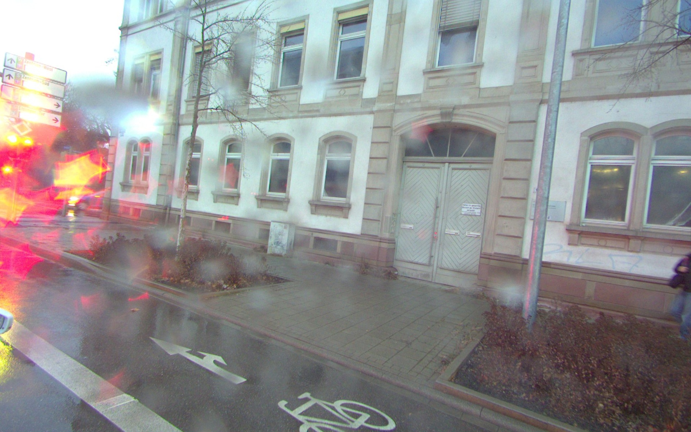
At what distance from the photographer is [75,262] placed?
289 inches

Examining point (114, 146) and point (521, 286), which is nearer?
point (521, 286)

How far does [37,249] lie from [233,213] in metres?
5.88

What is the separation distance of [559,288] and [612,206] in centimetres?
198

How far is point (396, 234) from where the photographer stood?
402 inches

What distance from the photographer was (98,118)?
14.7m

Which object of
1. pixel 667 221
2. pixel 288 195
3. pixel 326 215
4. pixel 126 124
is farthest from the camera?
pixel 126 124

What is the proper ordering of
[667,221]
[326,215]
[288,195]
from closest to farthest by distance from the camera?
[667,221], [326,215], [288,195]

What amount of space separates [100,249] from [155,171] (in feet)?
27.8

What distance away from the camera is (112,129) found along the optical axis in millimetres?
15059

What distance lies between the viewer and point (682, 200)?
6842mm

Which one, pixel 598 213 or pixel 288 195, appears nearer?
pixel 598 213

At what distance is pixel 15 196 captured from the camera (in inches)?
1161

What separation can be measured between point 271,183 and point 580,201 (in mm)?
9132

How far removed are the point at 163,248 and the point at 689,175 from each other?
11008mm

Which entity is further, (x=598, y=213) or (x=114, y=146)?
(x=114, y=146)

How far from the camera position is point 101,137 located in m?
14.9

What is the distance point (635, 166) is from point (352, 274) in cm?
675

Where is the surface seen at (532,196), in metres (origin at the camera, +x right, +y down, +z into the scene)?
(4.21, -0.64, 8.05)

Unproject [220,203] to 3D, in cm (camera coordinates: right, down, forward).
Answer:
(-485, -81, 1365)

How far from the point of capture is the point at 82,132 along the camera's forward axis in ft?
47.5

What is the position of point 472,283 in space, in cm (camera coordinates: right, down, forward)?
(317, 141, 901)

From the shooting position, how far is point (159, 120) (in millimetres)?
15715
